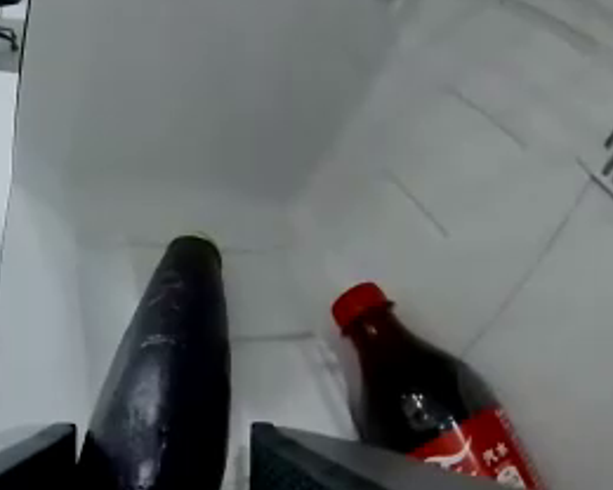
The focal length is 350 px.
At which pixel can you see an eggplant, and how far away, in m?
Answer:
(x=161, y=356), 0.090 meters
